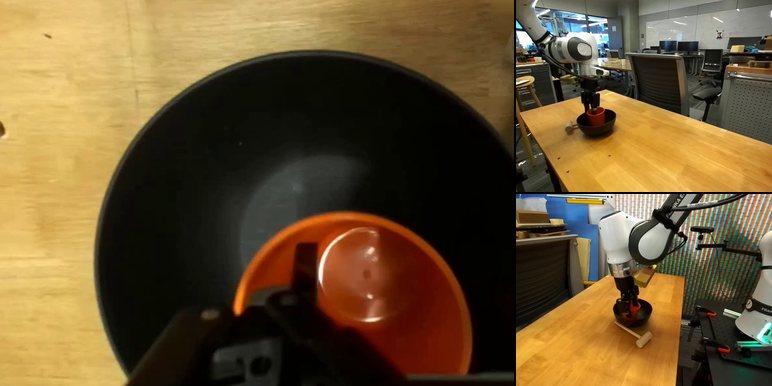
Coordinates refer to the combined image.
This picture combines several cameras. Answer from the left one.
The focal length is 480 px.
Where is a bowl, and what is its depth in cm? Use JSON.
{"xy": [179, 178], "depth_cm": 20.8}
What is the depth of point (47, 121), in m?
0.25
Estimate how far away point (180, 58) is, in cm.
23.3
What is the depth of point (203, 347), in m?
0.10
